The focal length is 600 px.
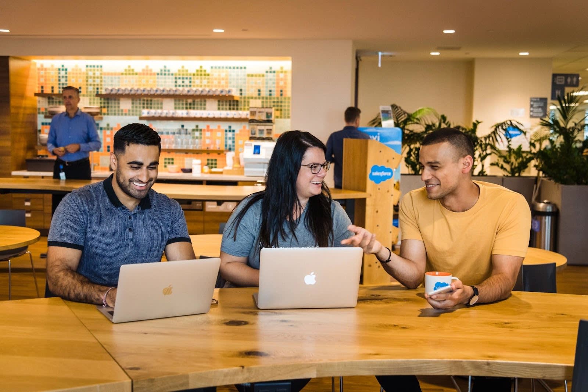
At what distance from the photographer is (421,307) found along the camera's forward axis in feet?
7.18

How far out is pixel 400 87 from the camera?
11.4 metres

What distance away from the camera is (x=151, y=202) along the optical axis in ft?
8.49

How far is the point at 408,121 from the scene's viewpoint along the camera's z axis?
9047mm

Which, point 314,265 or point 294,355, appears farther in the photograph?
point 314,265

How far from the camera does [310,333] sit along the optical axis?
6.10 ft

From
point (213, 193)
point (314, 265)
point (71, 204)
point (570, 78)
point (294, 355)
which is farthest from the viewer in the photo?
point (570, 78)

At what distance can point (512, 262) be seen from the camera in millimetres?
2486

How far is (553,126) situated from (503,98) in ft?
9.26

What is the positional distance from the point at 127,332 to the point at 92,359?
0.22 meters

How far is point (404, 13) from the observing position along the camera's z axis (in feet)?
21.8

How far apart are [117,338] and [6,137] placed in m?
8.14

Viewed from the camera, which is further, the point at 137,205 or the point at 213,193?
the point at 213,193

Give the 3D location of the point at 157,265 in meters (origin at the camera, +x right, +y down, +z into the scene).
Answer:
(-0.41, 0.21, 1.80)

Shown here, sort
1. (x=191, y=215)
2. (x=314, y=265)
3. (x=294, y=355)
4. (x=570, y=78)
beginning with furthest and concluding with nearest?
1. (x=570, y=78)
2. (x=191, y=215)
3. (x=314, y=265)
4. (x=294, y=355)

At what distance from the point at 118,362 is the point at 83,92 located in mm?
8609

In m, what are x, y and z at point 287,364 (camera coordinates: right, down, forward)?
(-0.02, 0.45, 1.61)

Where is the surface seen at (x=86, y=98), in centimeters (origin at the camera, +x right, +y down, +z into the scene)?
(-326, -153, 945)

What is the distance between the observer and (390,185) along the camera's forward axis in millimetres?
5594

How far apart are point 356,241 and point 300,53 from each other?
6729 mm

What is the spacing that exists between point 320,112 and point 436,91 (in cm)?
367

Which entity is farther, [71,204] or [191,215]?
[191,215]

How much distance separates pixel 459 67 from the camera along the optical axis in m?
11.2
